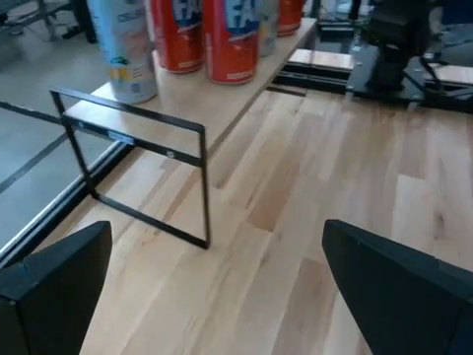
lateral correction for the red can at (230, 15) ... right
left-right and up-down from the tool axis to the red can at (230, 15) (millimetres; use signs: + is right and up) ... [30, 105]
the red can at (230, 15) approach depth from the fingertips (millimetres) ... 277
